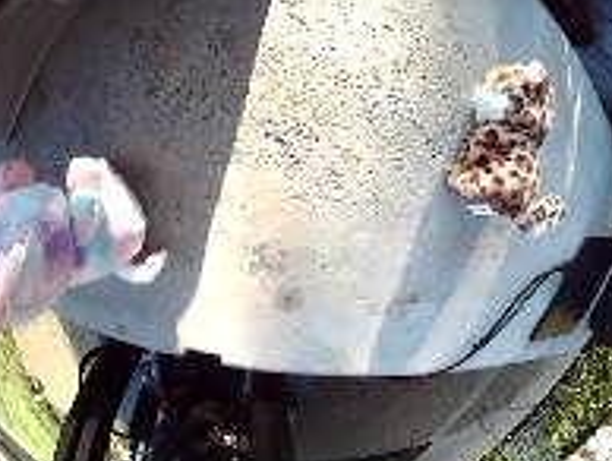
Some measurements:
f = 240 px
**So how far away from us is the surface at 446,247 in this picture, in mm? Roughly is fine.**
about 214 mm

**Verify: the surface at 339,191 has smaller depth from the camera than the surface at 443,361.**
yes

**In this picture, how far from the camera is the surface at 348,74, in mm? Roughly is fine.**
about 155 mm

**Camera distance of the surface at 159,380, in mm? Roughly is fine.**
about 156 mm

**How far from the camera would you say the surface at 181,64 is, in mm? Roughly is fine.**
about 139 mm

